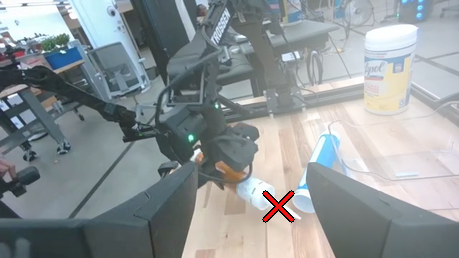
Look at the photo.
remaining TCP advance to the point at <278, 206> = 24 cm
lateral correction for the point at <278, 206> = right
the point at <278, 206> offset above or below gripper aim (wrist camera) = down 22 cm
